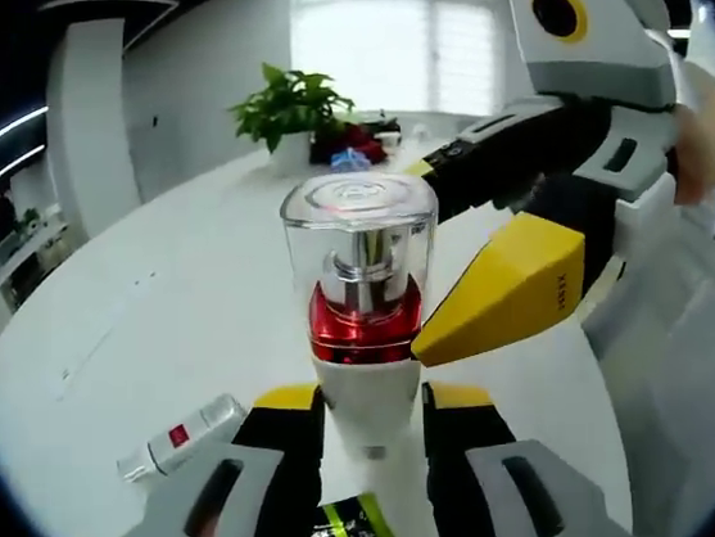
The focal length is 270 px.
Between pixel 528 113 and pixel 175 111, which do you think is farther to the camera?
pixel 175 111

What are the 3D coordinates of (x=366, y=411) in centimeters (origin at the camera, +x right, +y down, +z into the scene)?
(0.3, 5.3, 9.1)

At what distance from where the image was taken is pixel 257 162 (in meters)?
1.10

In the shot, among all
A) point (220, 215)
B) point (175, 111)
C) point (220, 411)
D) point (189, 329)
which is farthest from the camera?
point (175, 111)

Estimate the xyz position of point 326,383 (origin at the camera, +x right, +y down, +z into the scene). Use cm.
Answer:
(-1.1, 4.0, 8.8)

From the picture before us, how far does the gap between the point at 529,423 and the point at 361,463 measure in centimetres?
12.8

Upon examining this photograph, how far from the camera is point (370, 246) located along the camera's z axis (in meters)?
0.06

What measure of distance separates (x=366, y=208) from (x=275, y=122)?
771 millimetres

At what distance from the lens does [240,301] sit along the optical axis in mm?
294

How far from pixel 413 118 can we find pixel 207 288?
6.545 feet

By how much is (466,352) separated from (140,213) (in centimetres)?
100.3

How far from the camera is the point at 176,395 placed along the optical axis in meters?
0.18

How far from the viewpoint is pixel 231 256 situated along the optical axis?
387mm

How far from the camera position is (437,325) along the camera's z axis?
0.209ft

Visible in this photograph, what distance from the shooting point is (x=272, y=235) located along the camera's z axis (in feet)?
1.43

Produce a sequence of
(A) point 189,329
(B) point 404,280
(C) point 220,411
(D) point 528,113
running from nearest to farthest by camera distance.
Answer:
(B) point 404,280 → (D) point 528,113 → (C) point 220,411 → (A) point 189,329

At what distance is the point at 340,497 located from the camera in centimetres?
12.5

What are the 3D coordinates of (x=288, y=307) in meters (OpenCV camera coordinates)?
(-0.074, 0.042, 0.283)

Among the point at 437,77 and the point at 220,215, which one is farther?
the point at 437,77

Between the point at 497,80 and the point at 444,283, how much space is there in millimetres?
2195

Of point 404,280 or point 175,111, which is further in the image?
point 175,111

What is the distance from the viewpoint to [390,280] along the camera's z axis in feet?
0.22

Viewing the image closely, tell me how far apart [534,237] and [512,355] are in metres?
0.20
